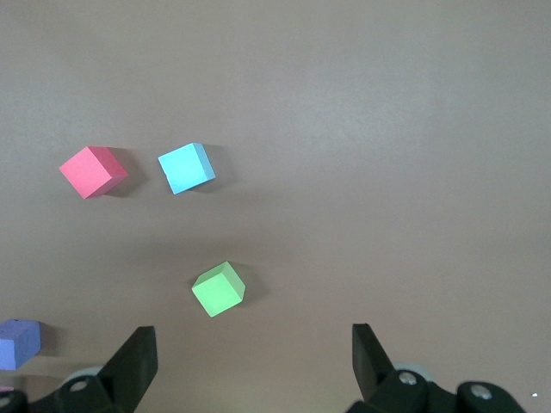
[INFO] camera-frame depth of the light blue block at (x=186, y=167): 501 mm.
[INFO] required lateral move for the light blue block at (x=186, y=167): Left.
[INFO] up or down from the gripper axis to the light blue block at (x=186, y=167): Up.
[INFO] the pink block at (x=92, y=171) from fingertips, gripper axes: Left by 267 mm, up by 75 mm, forward by 353 mm.
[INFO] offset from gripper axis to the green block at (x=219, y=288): Left by 79 mm, down by 111 mm.
